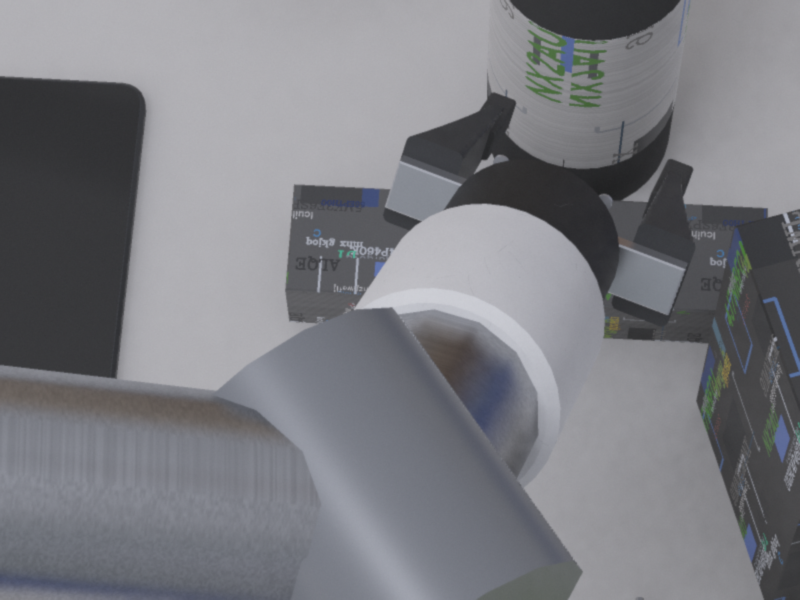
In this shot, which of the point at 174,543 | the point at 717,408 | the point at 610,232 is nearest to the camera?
the point at 174,543

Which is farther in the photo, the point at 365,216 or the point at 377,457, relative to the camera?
the point at 365,216

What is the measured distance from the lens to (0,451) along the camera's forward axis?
704mm

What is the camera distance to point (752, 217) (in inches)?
46.80

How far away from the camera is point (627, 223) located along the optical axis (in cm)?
118.9

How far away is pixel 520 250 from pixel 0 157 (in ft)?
1.438

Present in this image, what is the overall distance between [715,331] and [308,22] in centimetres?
24.9

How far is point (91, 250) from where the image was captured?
121.6 cm

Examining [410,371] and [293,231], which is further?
[293,231]

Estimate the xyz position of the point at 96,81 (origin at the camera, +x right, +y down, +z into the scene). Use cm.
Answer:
(-12.6, -9.1, 124.7)

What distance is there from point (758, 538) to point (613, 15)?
0.213 metres

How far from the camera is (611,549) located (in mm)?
1174

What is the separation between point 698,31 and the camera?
1259mm

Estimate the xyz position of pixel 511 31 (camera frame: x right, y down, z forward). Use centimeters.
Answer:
(4.1, -10.0, 111.6)

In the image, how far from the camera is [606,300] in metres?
1.176

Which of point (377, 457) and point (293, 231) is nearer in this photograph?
point (377, 457)

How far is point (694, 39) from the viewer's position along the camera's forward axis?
1.258 metres

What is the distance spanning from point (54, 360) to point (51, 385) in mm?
480

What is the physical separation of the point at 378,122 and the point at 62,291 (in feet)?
0.490

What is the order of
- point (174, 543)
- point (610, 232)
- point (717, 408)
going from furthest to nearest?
point (717, 408) → point (610, 232) → point (174, 543)

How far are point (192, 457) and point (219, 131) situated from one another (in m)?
0.536

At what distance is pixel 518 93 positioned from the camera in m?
1.155

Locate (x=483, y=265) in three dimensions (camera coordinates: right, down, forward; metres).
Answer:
(0.023, -0.010, 0.830)
